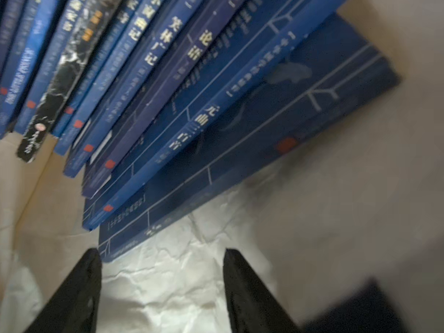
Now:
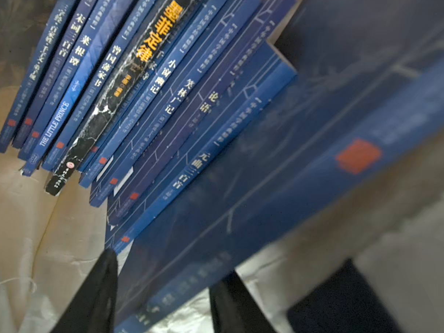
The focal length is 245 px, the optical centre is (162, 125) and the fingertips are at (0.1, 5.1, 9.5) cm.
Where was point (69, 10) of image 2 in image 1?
out of view
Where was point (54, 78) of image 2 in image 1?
[16, 19]
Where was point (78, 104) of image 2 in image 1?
[47, 54]
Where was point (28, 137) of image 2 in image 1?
out of view
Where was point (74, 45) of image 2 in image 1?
out of view
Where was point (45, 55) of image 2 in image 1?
out of view
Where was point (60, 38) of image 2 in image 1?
out of view
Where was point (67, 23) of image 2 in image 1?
out of view
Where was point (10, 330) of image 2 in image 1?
out of view
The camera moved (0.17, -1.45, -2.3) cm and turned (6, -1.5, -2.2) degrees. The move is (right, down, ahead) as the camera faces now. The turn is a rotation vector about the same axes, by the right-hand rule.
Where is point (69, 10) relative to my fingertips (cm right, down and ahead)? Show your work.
Match in image 1: out of view, so can't triangulate
Depth ≈ 14.9 cm
Right of the camera ≈ -5.6 cm
Down from the camera ≈ -6.5 cm
From the fingertips = (right, down, depth) - fingertips = (-5.6, -6.5, 14.9) - (0.1, 5.1, 9.5) = (-5.7, -11.6, 5.4) cm
Between the fingers? no
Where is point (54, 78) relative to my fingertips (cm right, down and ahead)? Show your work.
Match in image 1: (16, 19)
Lens distortion: small
With the camera's turn undone = (16, 19) rotated by (-6, 1.5, 2.2) degrees = (33, 44)
Disparity in y = 44 - 78 = -34 px
Pixels from centre = 44 - 125 = -81 px
Depth = (focal length · move down - pixels from centre · move ahead) / disparity = (245 · (-1.45) - (-81) · (-2.3)) / (-34) = (-355.25 - 186.3) / (-34) = -541.55 / (-34) = 15.9 cm
Right of the camera ≈ -7.0 cm
Down from the camera ≈ -2.8 cm
From the fingertips = (right, down, depth) - fingertips = (-7.0, -2.8, 15.9) - (0.1, 5.1, 9.5) = (-7.1, -7.9, 6.4) cm
Between the fingers? no
